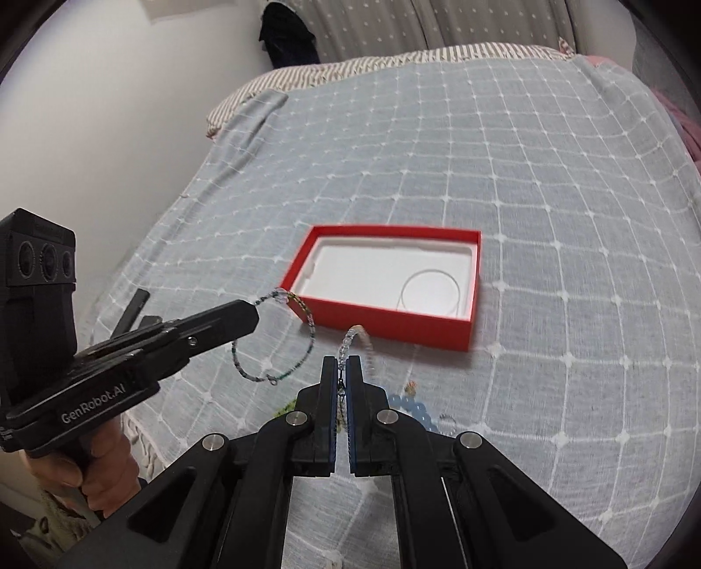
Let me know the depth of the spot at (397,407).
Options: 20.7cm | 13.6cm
20.7cm
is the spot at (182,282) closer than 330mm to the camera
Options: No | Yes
No
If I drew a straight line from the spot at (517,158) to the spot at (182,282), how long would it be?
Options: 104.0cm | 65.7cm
65.7cm
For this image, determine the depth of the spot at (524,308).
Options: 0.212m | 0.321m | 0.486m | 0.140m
0.212m
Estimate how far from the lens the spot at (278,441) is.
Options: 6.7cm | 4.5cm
6.7cm
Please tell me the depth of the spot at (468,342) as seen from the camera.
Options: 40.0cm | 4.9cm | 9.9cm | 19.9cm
19.9cm
